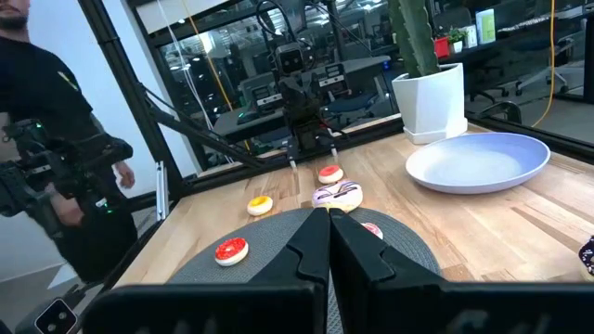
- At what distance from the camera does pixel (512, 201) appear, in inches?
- 15.0 inches from the camera.
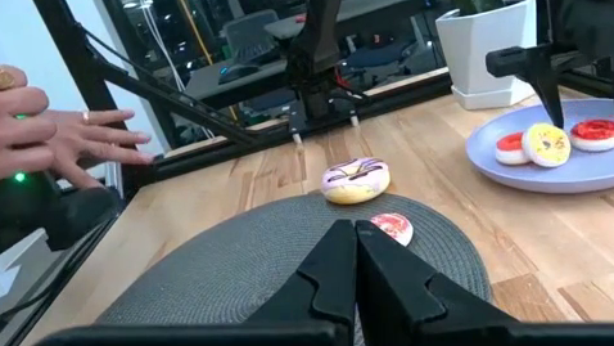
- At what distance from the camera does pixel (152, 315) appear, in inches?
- 16.0 inches from the camera.
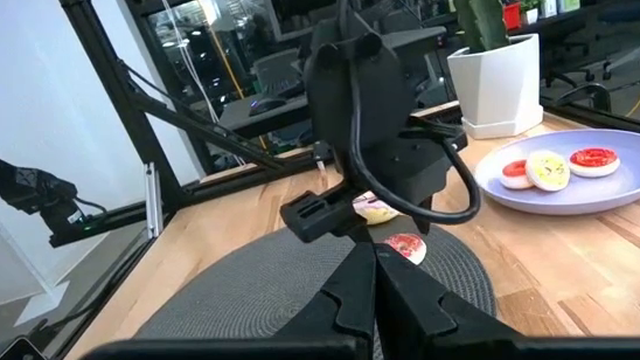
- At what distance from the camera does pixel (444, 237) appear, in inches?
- 15.8 inches from the camera.
